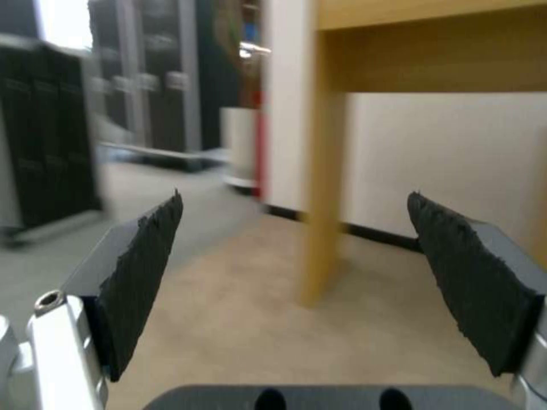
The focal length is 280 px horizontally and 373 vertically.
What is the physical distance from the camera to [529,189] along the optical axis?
38.06 inches

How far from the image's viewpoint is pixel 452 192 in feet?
3.516
